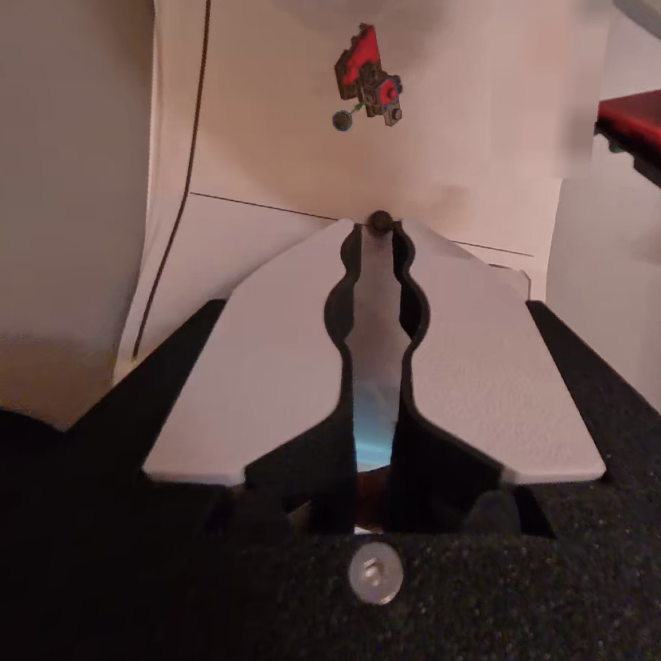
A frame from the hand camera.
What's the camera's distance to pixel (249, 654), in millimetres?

about 51 mm

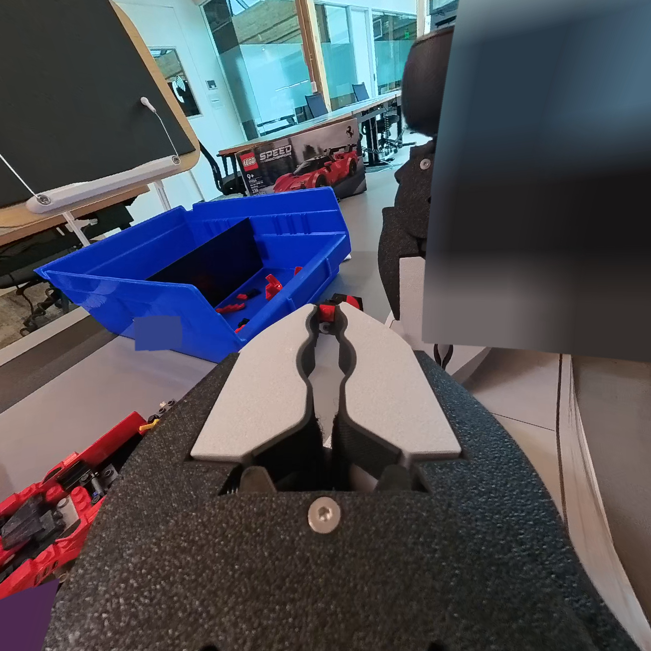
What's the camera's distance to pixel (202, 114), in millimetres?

about 4277 mm

